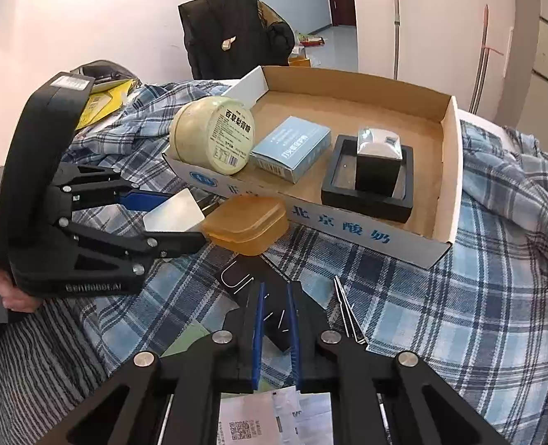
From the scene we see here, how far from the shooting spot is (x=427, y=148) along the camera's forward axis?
20.8cm

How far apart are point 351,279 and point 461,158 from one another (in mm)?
123

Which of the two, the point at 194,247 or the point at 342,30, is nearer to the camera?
the point at 194,247

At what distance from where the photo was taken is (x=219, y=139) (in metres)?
0.189

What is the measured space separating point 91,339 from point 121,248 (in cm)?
10.3

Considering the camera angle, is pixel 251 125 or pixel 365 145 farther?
pixel 251 125

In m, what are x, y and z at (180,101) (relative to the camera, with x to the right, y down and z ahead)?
(-0.136, -0.177, 0.323)

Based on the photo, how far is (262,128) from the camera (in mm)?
264

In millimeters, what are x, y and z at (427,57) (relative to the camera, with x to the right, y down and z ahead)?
(868, -933, 1010)

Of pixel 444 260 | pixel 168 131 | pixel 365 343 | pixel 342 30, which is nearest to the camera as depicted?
pixel 365 343

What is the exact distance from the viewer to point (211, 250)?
0.623ft

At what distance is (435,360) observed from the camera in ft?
0.375

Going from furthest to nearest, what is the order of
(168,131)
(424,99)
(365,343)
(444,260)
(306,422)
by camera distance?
(168,131)
(424,99)
(444,260)
(365,343)
(306,422)

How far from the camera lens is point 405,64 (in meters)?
1.133

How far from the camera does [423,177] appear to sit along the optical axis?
0.625ft

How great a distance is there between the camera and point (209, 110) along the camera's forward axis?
179 mm

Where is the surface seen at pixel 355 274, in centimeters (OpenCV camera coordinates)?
(5.4, 3.5, 16.0)

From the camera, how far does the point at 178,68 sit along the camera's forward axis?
1613mm

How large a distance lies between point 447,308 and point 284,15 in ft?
10.803

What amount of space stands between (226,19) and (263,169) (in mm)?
1352

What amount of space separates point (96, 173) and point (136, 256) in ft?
0.313

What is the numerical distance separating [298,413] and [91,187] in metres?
0.201

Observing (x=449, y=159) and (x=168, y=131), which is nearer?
(x=449, y=159)
